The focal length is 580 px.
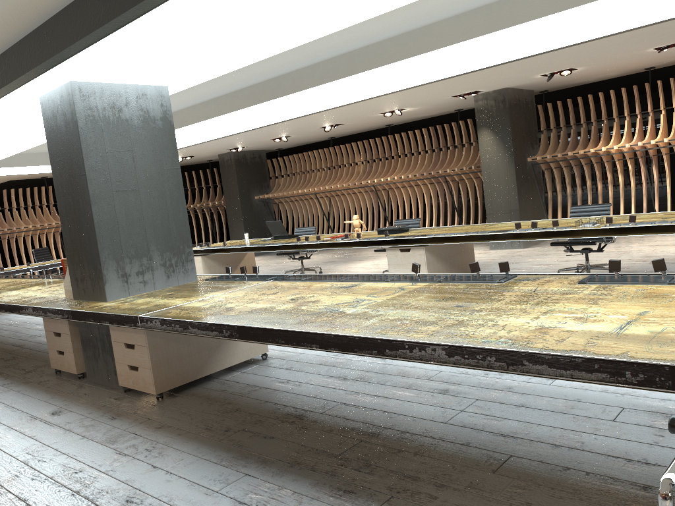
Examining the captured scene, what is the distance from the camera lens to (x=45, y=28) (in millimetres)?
3943

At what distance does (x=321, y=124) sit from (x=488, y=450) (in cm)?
945

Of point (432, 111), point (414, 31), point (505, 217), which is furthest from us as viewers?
point (432, 111)

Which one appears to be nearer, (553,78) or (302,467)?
(302,467)

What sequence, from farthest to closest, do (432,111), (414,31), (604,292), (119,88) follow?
(432,111)
(414,31)
(119,88)
(604,292)

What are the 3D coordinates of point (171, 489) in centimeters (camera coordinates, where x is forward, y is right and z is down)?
(297, -84, 126)

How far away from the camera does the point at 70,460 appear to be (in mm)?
3512

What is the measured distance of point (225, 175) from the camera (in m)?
15.3

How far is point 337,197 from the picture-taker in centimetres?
1454

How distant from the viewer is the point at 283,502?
2.71 m

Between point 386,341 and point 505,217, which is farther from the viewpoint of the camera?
point 505,217

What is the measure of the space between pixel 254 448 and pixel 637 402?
2176mm

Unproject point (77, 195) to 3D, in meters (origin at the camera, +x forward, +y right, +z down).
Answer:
(4.85, -2.16, -0.40)

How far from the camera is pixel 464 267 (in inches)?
294

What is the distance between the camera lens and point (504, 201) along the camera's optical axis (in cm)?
1026

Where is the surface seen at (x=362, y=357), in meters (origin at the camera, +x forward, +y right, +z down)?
(4.87, 0.21, 0.95)

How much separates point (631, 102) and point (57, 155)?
15.2m

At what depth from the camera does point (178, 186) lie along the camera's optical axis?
17.5 feet

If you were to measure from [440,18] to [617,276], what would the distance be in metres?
2.96

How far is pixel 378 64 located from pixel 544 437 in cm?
387

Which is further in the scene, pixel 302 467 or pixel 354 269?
pixel 354 269

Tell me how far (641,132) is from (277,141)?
24.5ft

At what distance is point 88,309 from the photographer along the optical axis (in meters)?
4.52
